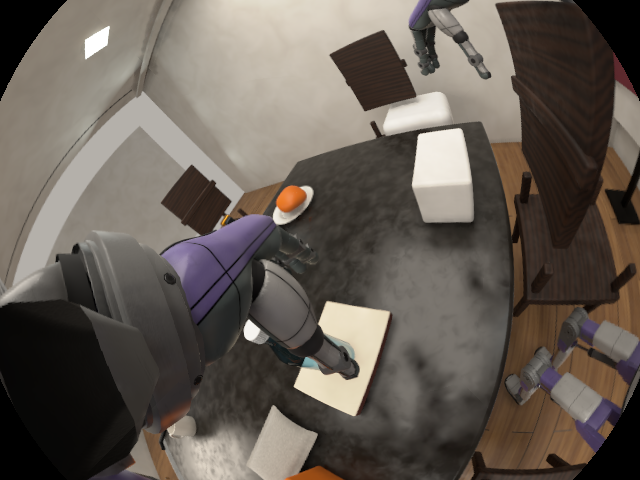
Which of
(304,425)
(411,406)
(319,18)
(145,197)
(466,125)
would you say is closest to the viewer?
(411,406)

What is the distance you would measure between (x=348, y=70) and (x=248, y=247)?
137.9 centimetres

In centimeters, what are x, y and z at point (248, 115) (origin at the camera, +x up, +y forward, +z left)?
(157.1, 222.7, 90.2)

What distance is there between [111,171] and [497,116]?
6408mm

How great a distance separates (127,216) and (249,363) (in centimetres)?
501.0

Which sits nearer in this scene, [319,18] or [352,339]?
[352,339]

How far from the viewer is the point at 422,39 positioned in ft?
0.586

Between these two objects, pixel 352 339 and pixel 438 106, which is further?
pixel 438 106

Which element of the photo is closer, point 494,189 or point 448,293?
point 448,293

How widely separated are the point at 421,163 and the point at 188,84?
319.8cm

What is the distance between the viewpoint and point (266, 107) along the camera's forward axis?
2045 mm

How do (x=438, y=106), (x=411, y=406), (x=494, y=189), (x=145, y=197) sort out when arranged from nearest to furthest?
(x=411, y=406), (x=494, y=189), (x=438, y=106), (x=145, y=197)

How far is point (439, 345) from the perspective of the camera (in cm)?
30.5

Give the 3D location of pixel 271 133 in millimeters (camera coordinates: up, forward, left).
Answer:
(1357, 2397, 618)

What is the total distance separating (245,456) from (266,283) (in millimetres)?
631

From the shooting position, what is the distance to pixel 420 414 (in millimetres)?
245

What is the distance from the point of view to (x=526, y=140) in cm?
33.8

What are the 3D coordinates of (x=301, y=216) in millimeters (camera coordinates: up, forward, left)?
(90, 799, 71)

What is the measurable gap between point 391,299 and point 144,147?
225.39 inches

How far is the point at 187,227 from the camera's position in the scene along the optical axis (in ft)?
14.649

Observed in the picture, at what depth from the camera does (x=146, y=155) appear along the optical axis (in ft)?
11.410

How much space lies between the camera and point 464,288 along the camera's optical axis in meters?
0.335

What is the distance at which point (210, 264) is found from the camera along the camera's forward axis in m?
0.064
